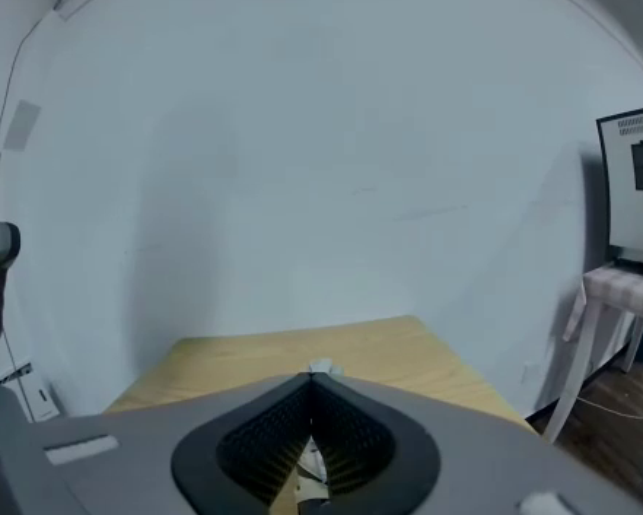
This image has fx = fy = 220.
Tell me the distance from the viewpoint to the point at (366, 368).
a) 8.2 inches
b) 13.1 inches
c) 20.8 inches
b
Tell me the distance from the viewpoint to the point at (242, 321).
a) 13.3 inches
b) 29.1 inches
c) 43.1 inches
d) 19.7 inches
d
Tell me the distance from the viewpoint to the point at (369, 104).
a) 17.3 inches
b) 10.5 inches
a
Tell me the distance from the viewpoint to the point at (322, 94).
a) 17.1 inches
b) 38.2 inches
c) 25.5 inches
a
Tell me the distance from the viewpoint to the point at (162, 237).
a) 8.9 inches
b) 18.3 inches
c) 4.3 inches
b
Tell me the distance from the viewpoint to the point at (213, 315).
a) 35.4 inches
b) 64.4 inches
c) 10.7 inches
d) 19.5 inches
d
